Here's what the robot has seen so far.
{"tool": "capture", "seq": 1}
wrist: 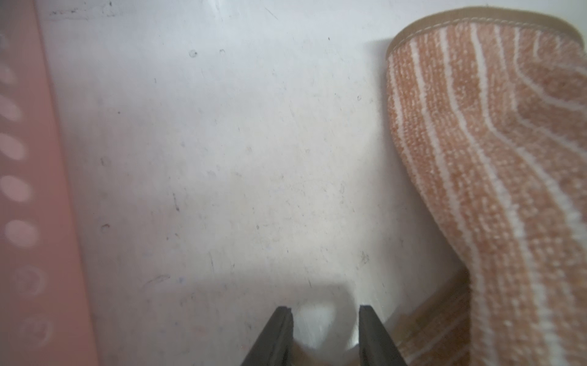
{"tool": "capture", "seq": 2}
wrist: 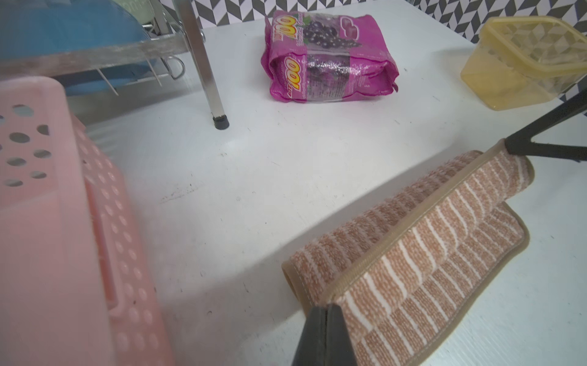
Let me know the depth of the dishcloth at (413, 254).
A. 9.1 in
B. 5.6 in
B

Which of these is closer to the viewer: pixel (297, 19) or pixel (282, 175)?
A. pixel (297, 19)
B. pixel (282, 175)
B

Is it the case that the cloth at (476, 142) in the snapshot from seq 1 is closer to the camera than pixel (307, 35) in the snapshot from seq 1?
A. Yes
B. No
A

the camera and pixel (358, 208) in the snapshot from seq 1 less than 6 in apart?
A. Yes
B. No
A

